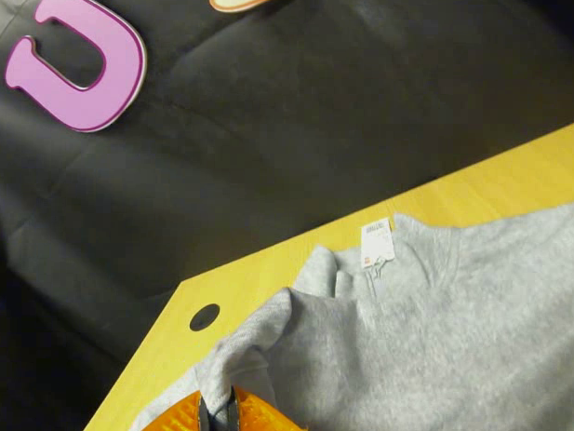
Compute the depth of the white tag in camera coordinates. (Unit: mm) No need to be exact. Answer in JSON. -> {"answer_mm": 343}
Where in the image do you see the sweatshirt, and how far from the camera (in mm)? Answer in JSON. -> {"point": [457, 334], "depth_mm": 179}
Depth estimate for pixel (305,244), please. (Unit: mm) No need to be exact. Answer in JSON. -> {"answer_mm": 453}
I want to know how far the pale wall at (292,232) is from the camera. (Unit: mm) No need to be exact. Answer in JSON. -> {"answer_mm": null}
